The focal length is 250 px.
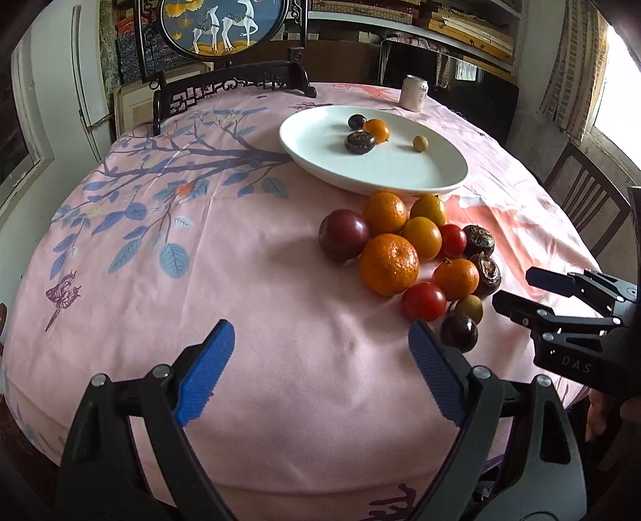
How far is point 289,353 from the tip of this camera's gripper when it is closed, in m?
0.04

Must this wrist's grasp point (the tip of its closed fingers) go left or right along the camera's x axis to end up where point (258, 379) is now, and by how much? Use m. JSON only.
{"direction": "left", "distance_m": 0.038}

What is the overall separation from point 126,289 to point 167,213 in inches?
3.79

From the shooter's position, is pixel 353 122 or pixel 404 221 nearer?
pixel 404 221

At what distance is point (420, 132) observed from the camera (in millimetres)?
348

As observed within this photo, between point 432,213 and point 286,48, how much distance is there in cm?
124.0

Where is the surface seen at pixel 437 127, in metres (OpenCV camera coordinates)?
(0.247, -0.268, 0.429)

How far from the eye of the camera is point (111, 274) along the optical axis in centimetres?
17.0

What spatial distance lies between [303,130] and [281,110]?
0.14m

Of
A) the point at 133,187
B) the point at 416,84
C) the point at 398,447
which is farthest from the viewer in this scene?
the point at 416,84

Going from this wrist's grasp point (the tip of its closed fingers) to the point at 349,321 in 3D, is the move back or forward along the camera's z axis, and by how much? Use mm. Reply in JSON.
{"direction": "forward", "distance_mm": 35}

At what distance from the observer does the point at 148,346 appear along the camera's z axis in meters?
0.14

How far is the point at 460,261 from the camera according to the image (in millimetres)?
169

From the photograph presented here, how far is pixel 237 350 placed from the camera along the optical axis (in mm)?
145

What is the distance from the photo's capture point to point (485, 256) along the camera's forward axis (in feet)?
0.62

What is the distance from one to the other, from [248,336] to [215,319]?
0.03 metres

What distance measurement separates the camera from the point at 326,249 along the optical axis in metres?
0.18

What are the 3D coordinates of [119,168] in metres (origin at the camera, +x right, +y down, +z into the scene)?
(-0.351, -0.150, 0.304)

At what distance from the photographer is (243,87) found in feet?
1.75

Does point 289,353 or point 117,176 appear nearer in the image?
point 289,353

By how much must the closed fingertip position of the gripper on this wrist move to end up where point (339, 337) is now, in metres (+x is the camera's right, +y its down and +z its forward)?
(0.013, 0.020, 0.026)

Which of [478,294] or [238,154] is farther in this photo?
[238,154]

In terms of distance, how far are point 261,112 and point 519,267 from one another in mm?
479

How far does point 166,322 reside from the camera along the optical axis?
0.15 meters

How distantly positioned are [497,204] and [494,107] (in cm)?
140.3

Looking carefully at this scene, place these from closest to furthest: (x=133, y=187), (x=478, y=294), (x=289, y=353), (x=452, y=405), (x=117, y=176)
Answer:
(x=452, y=405)
(x=289, y=353)
(x=478, y=294)
(x=133, y=187)
(x=117, y=176)

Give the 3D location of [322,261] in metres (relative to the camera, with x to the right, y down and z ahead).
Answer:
(0.002, 0.006, 0.197)
